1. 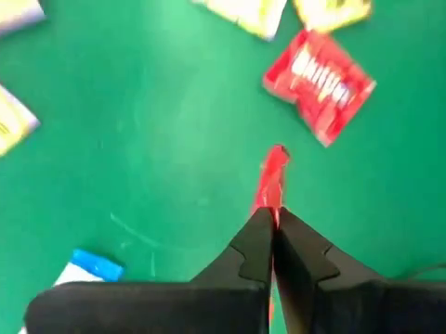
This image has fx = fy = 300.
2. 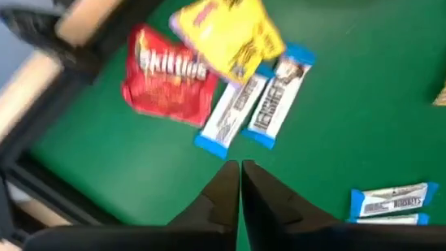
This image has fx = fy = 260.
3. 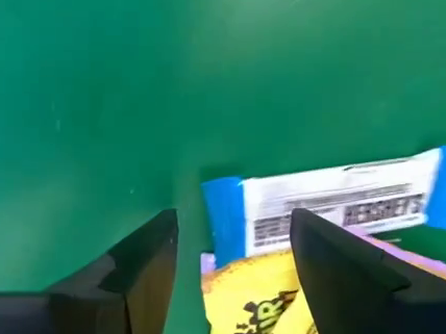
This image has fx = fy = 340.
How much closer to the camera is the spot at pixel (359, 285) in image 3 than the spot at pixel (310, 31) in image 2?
162 millimetres.

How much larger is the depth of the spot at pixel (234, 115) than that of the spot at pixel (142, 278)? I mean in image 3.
42 millimetres.

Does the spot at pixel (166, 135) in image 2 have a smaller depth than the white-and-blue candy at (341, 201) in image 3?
No.

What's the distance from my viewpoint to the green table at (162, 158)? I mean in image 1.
231 millimetres.

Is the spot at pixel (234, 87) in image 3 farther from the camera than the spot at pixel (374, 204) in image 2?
No.

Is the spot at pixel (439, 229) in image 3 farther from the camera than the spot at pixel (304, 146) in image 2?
No.

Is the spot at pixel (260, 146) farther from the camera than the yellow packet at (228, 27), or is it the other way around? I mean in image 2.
The spot at pixel (260, 146).

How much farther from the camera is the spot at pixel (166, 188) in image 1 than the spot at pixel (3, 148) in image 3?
133 millimetres.

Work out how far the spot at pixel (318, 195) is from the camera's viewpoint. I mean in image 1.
251 millimetres.

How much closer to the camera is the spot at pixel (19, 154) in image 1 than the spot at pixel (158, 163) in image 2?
39 millimetres.

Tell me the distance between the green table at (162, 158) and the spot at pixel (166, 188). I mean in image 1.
23 millimetres.

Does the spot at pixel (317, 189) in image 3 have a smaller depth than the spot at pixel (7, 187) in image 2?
Yes.

